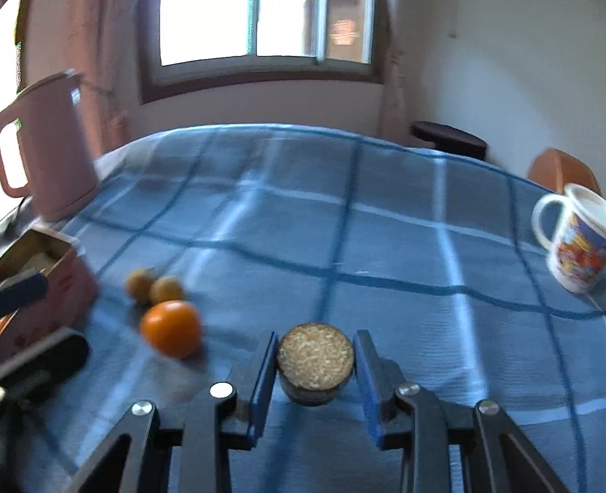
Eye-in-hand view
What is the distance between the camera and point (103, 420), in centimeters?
10.1 centimeters.

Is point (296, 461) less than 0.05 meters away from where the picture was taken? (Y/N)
N.

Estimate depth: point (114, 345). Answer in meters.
0.145 meters.

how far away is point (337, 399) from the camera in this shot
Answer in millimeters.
126 millimeters.

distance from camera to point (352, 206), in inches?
11.0 inches.

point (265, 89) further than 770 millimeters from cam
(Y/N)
Y.

